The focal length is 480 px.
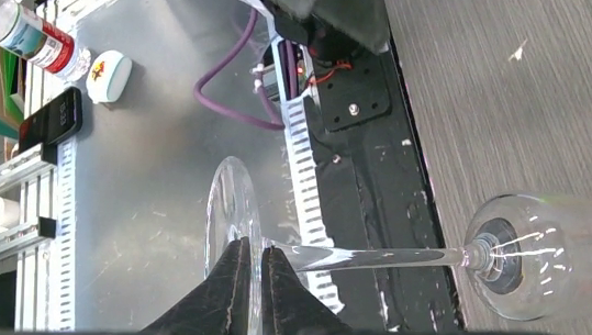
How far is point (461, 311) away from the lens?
0.397 metres

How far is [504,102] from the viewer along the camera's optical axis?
434 mm

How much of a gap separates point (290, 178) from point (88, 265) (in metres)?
0.309

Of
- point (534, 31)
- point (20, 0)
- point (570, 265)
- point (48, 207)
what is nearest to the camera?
point (570, 265)

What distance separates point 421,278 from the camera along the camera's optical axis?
0.419 metres

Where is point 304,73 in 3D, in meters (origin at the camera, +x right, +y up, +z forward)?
(0.009, 0.105, 0.542)

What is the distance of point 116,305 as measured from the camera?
1.842 ft

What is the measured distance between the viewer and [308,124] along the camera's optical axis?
0.512 metres

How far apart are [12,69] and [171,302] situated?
879 millimetres

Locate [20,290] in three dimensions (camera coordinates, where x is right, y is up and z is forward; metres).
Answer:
(-0.404, -0.179, 0.655)

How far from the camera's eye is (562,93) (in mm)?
415

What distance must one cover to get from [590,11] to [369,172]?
0.750ft

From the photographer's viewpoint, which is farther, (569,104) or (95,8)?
(95,8)

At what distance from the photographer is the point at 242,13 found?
0.607 m

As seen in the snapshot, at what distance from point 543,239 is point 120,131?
57.6cm

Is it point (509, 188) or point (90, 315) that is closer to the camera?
point (509, 188)

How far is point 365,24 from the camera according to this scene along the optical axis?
293 mm

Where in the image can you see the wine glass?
[588,254]
